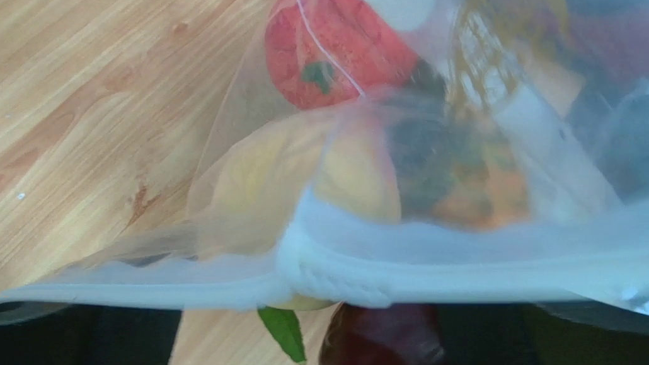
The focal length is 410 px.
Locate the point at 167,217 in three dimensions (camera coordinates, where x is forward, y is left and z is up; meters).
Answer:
(0.236, 0.092, -0.020)

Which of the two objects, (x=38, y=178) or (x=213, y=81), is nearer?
(x=38, y=178)

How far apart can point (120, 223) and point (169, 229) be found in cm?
2.6

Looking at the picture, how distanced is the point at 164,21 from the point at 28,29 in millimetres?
73

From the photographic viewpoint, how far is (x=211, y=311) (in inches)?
9.34

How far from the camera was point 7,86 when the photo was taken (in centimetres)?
21.6

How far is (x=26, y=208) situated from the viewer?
21.2 cm

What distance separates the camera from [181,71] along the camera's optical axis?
0.249 m

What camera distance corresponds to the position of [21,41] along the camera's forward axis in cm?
22.1

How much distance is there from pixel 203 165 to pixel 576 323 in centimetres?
21.4

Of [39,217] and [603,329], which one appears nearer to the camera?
[603,329]

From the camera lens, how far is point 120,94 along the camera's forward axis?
0.235m

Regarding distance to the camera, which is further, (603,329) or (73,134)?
(73,134)

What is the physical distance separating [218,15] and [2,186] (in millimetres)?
159

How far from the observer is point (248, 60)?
0.262m

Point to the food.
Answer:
(320, 43)

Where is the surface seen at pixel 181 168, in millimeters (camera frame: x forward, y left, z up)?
(242, 86, 8)

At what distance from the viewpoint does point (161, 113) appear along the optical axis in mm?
242
